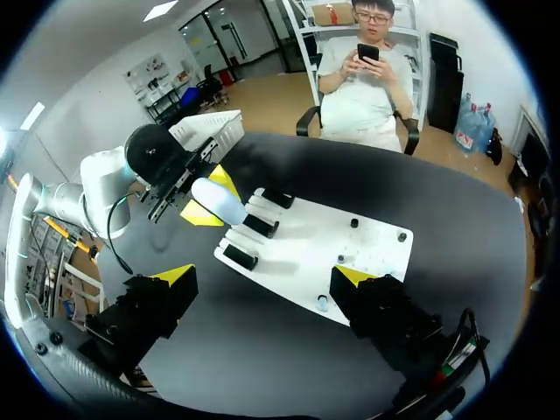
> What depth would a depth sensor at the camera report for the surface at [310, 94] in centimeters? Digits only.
227.3
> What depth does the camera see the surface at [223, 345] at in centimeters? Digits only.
21.6
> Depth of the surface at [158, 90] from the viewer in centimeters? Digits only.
309.5
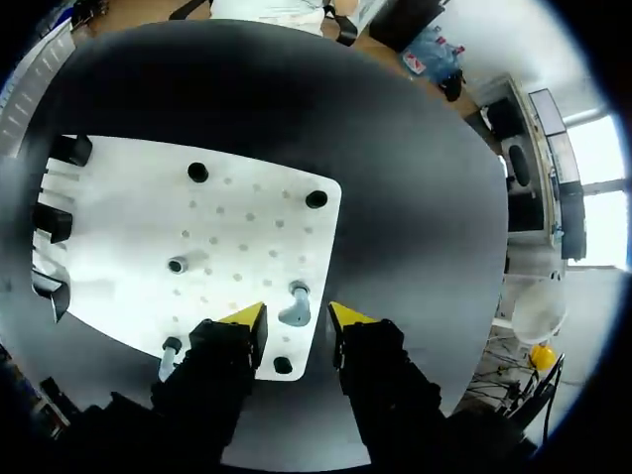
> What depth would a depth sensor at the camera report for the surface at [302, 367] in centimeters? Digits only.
14.1
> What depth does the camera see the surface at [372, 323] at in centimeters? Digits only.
8.8
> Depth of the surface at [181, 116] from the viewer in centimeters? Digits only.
11.8
